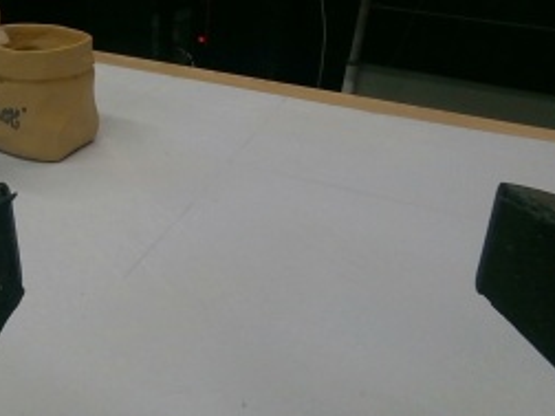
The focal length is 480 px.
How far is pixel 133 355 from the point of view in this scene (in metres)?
0.186

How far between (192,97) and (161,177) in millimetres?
152

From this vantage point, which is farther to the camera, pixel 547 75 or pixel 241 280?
pixel 547 75

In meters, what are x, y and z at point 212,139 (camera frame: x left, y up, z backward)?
(0.050, 0.052, -0.362)

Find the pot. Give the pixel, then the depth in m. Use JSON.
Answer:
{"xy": [34, 89], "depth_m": 0.276}

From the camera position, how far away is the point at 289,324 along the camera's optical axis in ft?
0.697

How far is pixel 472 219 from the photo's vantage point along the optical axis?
0.304 metres

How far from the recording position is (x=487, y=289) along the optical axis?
97mm

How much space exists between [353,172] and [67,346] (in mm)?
221

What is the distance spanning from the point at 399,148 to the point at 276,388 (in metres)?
0.245

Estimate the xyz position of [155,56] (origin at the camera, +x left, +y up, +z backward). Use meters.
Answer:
(0.476, 0.592, -1.793)

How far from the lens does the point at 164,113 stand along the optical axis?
398 mm

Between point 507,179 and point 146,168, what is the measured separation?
0.814ft

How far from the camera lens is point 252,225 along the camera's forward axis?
0.891ft

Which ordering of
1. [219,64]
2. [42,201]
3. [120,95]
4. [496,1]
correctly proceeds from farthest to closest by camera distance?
[219,64] > [496,1] > [120,95] > [42,201]

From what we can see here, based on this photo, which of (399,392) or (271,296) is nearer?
(399,392)

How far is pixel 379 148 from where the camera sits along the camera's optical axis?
14.86 inches

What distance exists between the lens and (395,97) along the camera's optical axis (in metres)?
1.751
